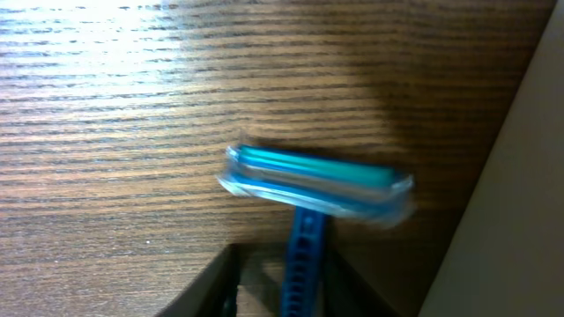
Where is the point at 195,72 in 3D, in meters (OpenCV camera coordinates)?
(-0.023, -0.022, 0.074)

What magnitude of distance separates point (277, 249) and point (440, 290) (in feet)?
0.19

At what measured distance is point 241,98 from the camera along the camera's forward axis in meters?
0.08

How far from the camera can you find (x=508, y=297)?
0.230 feet

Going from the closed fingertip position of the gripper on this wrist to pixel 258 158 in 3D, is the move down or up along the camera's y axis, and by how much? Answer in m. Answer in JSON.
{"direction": "up", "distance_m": 0.034}

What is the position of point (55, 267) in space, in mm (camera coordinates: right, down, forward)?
(-78, 37, 97)

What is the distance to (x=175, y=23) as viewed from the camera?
69mm

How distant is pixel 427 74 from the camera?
77mm

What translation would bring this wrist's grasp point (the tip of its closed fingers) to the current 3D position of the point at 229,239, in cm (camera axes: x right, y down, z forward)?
(-1.7, -0.7, 0.1)

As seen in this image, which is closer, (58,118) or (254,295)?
(58,118)

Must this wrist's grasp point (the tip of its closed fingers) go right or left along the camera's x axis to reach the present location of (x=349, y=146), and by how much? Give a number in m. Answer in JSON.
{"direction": "right", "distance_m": 0.021}

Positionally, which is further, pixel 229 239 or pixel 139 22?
pixel 229 239

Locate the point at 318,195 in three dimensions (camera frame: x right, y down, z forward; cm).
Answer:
(1.0, 1.0, 7.8)

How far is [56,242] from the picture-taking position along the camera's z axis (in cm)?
9.3

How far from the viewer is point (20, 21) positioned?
0.07 metres

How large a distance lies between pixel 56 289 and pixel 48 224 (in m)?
0.03

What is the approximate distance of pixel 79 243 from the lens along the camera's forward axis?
9.3 centimetres

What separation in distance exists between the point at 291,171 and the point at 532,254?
0.06 metres

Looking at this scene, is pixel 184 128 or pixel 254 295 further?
pixel 254 295

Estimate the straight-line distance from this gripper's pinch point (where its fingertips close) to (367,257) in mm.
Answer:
32

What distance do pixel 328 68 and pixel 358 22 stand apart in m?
0.01

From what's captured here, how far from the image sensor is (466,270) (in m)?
0.09

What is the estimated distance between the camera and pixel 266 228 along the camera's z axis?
3.72 inches

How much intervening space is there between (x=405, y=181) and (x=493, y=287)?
35 millimetres

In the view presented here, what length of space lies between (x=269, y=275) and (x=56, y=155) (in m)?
0.08
